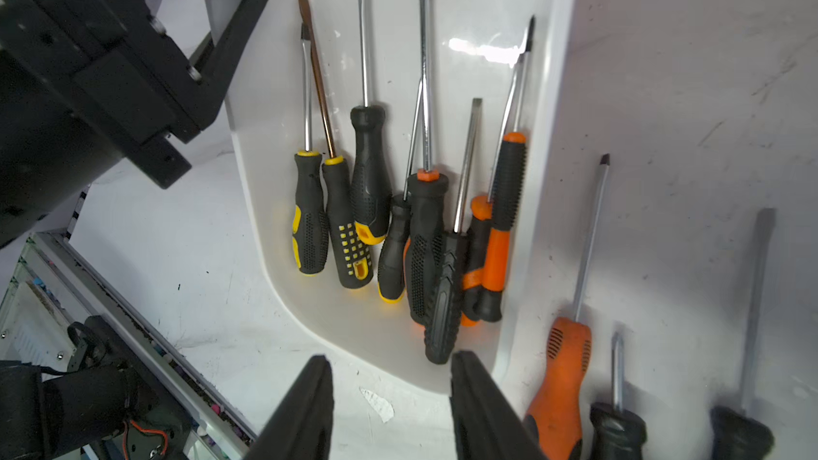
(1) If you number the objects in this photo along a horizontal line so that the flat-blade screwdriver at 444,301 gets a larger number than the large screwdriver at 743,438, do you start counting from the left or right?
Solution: right
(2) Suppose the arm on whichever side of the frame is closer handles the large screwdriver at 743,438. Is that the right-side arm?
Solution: yes
